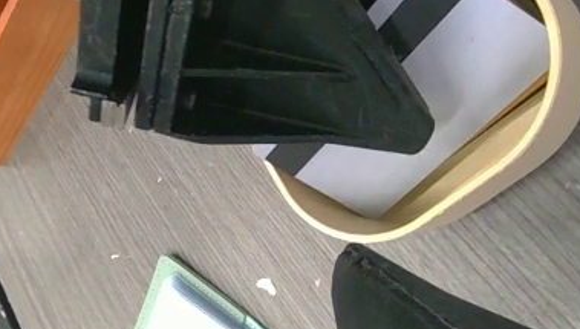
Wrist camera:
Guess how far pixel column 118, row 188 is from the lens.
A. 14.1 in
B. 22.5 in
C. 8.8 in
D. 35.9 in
A
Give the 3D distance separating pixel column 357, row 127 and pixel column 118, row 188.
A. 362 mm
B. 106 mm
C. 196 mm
C
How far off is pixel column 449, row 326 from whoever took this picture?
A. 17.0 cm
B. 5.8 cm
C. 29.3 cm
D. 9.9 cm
D
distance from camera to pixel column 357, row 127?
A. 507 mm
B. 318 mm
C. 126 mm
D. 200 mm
D
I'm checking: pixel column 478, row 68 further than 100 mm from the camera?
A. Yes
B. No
A
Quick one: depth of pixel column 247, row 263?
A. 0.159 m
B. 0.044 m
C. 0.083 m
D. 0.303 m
D
